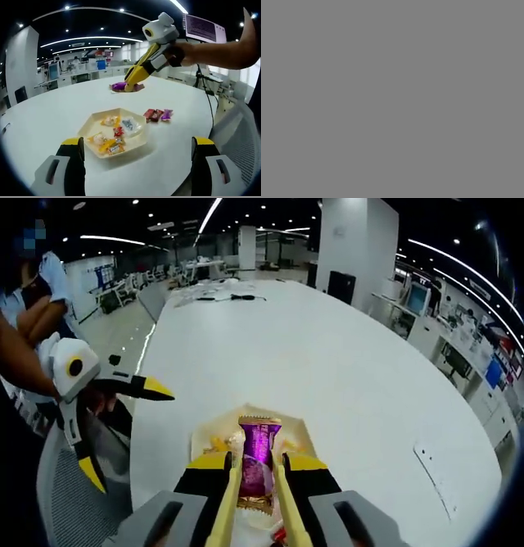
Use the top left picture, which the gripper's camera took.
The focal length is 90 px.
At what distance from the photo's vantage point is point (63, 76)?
5.877 ft

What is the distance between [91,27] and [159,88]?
4729 mm

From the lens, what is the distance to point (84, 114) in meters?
0.378

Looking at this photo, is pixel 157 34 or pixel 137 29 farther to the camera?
pixel 137 29

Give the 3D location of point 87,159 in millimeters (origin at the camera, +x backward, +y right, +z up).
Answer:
(-178, -115, -158)

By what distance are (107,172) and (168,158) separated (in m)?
0.153

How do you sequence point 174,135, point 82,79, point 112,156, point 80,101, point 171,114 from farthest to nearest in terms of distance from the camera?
point 82,79
point 80,101
point 171,114
point 174,135
point 112,156

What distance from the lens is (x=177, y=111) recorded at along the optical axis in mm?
392

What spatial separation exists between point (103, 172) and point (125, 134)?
0.441ft

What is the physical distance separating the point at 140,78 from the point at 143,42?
20.547ft

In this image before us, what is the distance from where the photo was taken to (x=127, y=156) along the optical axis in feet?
0.655

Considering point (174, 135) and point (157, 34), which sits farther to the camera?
point (174, 135)

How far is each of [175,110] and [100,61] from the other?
2535 millimetres

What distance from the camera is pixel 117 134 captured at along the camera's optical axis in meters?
0.252

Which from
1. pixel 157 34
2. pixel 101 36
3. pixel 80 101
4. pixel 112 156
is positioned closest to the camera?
pixel 157 34

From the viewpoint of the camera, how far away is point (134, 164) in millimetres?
176

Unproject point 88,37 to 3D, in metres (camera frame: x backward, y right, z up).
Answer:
(-4.019, -2.475, 3.528)

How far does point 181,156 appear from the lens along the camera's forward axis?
179mm

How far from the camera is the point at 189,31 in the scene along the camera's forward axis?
24.08 inches

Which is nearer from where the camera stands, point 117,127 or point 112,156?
point 112,156

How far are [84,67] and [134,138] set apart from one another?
2.435 meters

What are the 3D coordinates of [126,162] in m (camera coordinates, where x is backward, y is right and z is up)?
(-0.180, -0.012, -0.157)

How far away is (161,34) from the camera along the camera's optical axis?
15.9cm
